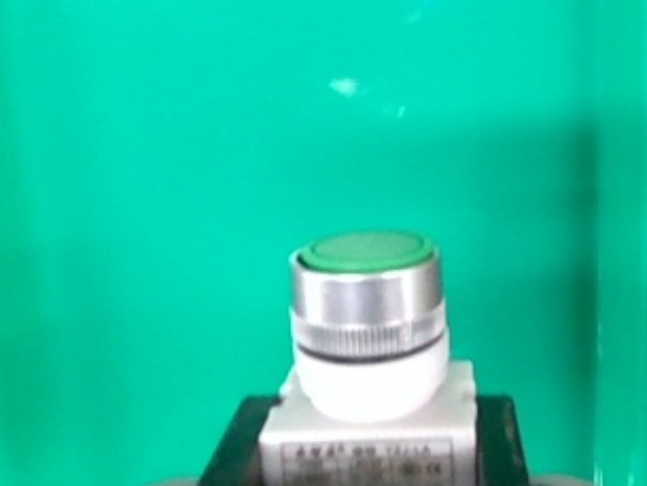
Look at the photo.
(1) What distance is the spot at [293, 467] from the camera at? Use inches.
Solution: About 5.6 inches
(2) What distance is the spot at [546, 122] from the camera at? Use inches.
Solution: About 11.4 inches
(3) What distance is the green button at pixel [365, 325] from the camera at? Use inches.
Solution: About 5.5 inches
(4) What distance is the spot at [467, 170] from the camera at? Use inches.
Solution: About 11.7 inches
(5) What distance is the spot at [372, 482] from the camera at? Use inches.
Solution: About 5.6 inches
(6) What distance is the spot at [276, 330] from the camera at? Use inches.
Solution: About 12.9 inches
